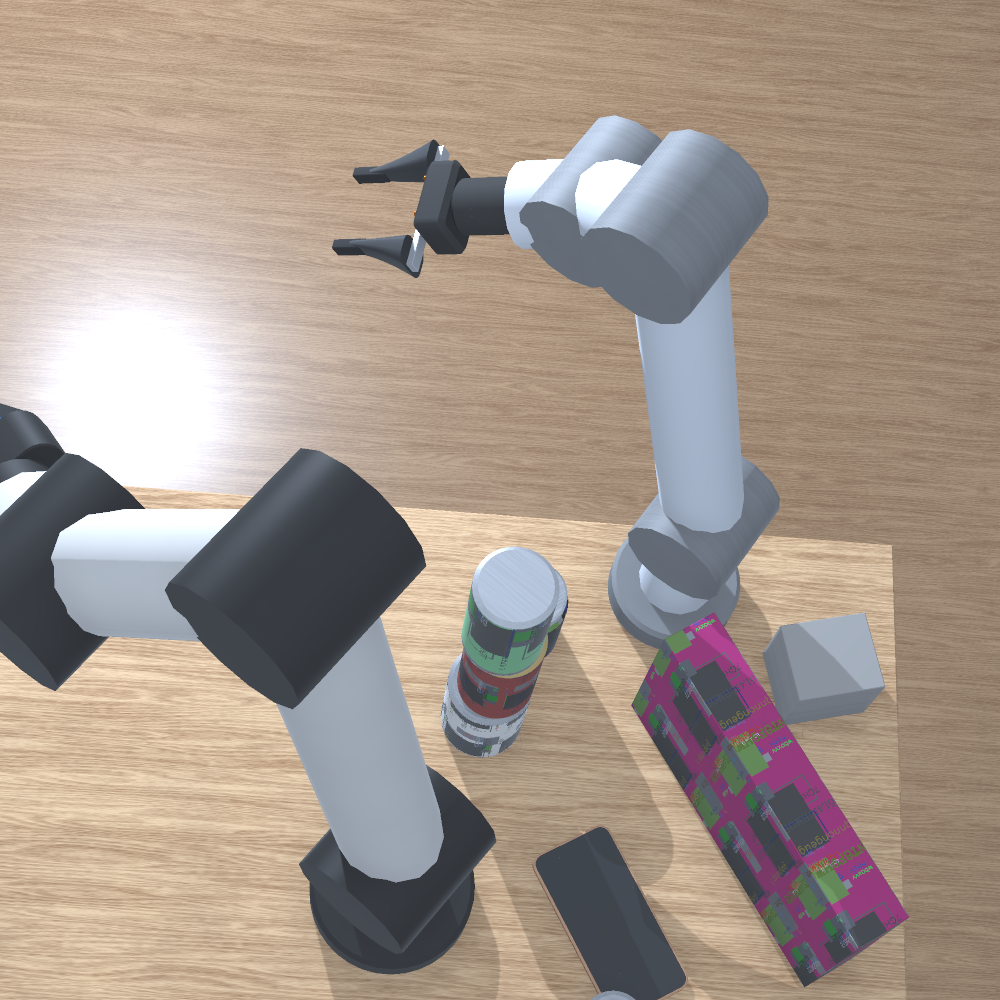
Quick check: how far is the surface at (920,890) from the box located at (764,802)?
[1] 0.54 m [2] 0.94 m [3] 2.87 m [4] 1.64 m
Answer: [2]
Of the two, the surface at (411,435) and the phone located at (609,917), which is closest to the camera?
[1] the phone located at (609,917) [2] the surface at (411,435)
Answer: [1]
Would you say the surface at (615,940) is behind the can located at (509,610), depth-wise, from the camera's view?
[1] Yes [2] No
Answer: [1]
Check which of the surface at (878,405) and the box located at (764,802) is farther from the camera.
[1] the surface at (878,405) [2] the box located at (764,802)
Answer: [1]
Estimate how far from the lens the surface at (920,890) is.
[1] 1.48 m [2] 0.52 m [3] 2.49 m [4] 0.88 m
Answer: [3]
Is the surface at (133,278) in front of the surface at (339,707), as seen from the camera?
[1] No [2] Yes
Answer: [1]
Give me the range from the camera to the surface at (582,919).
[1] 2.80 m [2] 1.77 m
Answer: [2]
